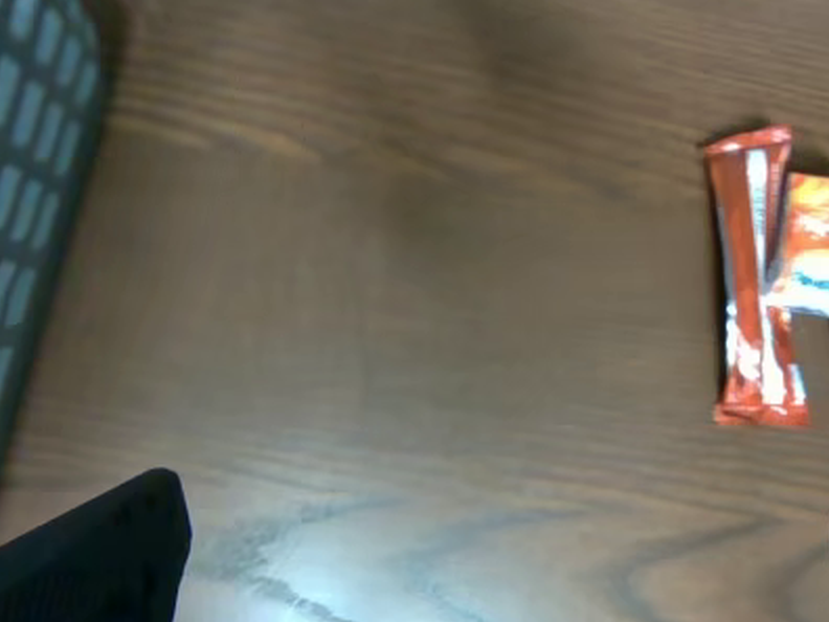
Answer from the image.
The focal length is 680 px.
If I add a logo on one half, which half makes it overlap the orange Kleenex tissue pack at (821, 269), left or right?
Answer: Right
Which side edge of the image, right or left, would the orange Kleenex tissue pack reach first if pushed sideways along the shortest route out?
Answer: Right
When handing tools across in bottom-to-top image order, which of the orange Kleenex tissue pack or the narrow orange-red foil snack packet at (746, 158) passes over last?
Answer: The narrow orange-red foil snack packet
